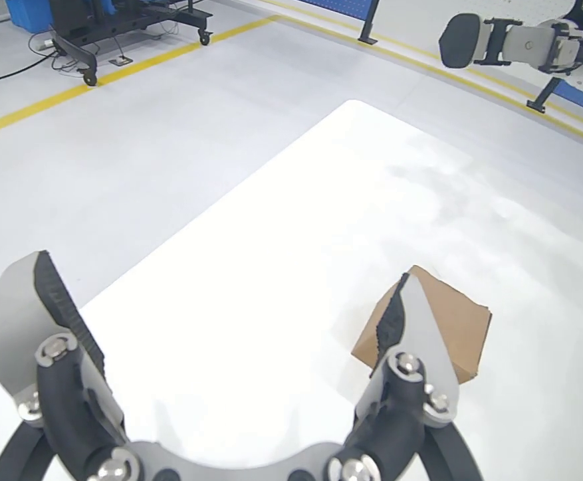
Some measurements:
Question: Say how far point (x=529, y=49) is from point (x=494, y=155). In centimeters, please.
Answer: around 191.6 cm

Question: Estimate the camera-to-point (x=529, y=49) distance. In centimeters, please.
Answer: around 35.8 cm

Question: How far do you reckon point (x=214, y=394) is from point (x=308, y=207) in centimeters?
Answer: around 29.0 cm

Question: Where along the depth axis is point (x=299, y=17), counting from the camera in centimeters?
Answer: around 306.3 cm

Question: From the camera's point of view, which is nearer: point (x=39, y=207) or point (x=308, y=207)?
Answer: point (x=308, y=207)

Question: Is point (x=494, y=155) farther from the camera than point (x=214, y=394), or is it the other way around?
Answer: point (x=494, y=155)

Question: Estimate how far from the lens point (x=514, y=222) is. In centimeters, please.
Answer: around 57.8 cm

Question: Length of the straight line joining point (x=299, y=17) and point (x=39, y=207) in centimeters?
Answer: around 296.3 cm

